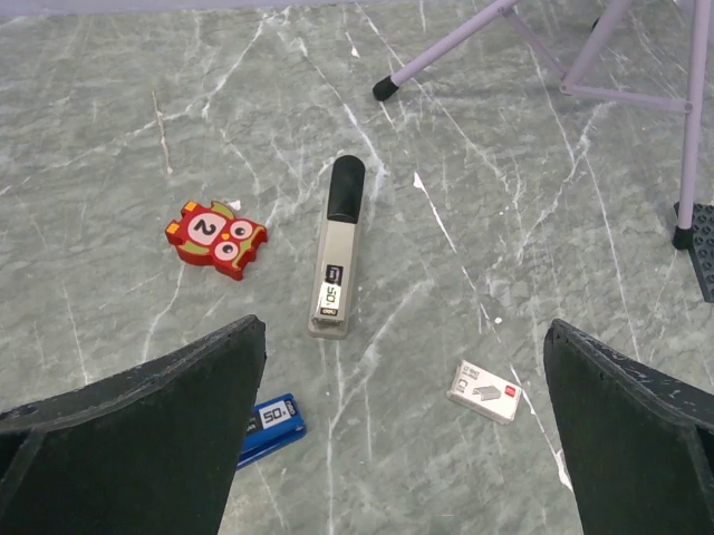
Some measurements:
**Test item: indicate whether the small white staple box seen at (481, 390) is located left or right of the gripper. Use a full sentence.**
Measured against the claw, the small white staple box lies right.

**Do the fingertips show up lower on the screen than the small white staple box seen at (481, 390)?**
No.

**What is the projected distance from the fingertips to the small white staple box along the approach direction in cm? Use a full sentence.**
The forward offset of the small white staple box from the gripper's fingertips along the gripper's axis is 8.9 centimetres.

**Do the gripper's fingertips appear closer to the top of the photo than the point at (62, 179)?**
No.

